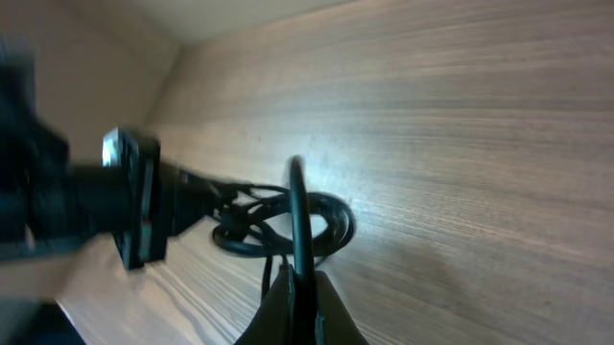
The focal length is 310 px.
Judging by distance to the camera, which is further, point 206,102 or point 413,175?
point 206,102

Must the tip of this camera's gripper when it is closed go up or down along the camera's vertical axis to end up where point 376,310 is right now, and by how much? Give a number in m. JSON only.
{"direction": "down", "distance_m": 0.122}

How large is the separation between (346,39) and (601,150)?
394 mm

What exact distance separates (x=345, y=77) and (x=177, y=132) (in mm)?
458

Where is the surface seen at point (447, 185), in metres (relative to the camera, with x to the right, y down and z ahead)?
(0.166, 0.016, 0.359)

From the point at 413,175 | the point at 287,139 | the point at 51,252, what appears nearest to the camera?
the point at 51,252

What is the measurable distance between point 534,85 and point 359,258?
28.3 centimetres

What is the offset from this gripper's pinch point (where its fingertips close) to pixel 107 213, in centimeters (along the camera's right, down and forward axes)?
(-13.4, -0.6, 11.7)

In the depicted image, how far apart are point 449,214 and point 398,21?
0.327 m

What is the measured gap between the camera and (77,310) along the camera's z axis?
0.715 meters

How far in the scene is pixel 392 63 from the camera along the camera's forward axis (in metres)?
0.471

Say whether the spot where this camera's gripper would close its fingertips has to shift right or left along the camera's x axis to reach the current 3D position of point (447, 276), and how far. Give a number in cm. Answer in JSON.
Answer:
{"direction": "right", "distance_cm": 15.1}

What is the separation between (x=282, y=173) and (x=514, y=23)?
1.238 feet

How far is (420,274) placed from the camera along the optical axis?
33.9cm

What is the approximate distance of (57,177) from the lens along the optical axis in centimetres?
19.7

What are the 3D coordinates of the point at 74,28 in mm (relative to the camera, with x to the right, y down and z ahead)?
(-550, -345, 738)

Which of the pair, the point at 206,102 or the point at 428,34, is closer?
the point at 428,34

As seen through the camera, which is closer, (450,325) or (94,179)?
(94,179)

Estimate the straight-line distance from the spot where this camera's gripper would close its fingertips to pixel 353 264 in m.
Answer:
0.308

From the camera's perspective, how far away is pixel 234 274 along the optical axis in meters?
0.488

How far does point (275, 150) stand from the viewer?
1.781 ft

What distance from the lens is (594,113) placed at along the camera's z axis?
1.003 feet

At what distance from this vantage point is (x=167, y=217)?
23.5 cm

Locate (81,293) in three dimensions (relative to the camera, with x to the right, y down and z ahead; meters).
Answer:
(-0.533, 0.292, 0.737)

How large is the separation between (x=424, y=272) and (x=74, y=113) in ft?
2.791

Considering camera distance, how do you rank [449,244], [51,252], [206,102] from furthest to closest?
[206,102] > [449,244] > [51,252]

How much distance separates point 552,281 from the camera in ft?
0.906
